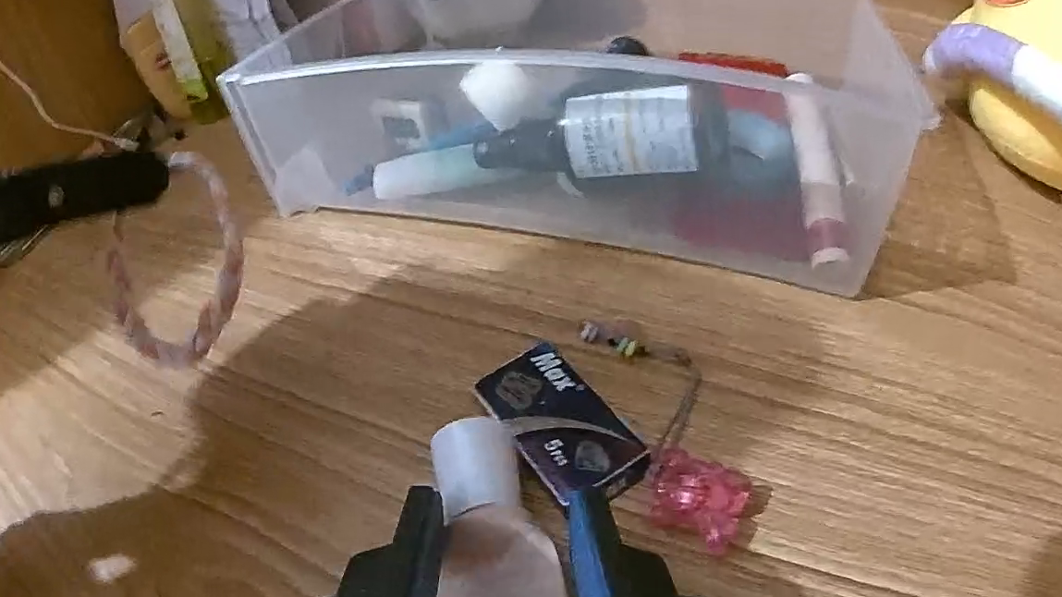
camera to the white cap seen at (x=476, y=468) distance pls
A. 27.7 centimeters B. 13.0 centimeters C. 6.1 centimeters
B. 13.0 centimeters

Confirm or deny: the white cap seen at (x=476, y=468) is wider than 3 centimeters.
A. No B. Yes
A. No

